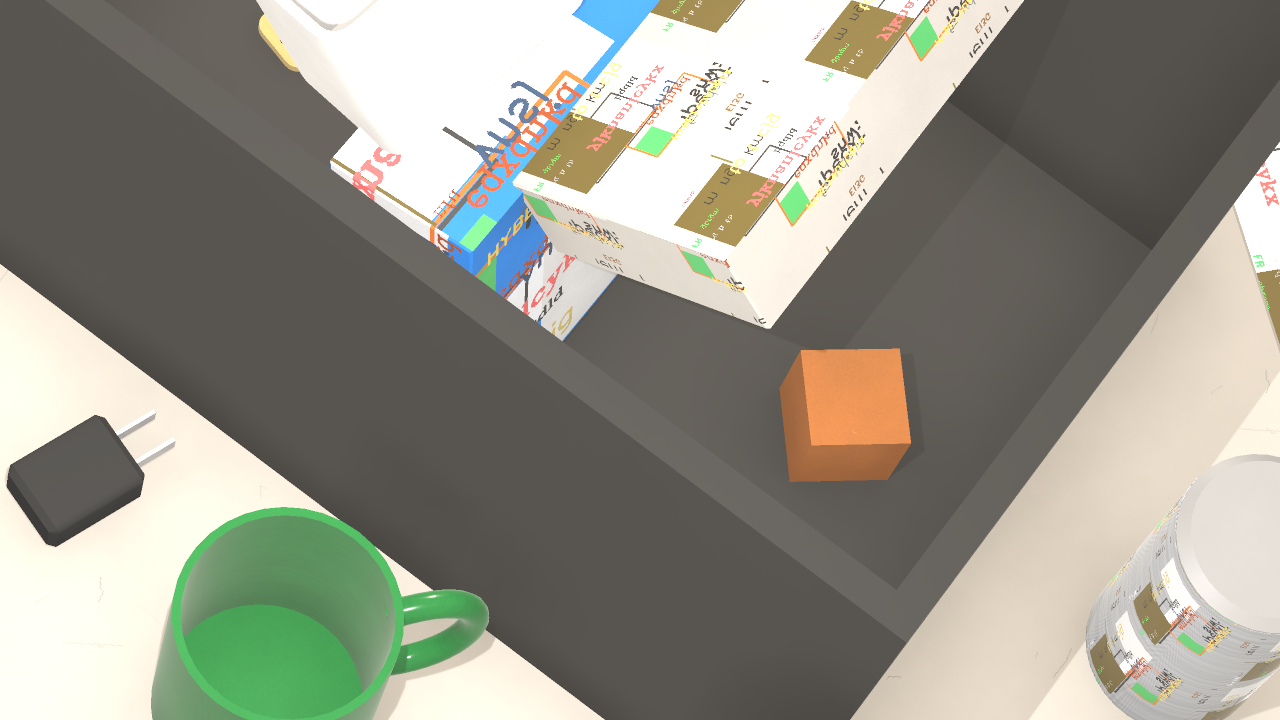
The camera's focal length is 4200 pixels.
The range from the camera to the cube at column 844, row 415 is one hundred fifty-three centimetres.
The range from the camera to the charger at column 80, row 477 is one hundred forty-nine centimetres.
The photo places the spot at pixel column 529, row 701 at a depth of one hundred fifty-one centimetres.
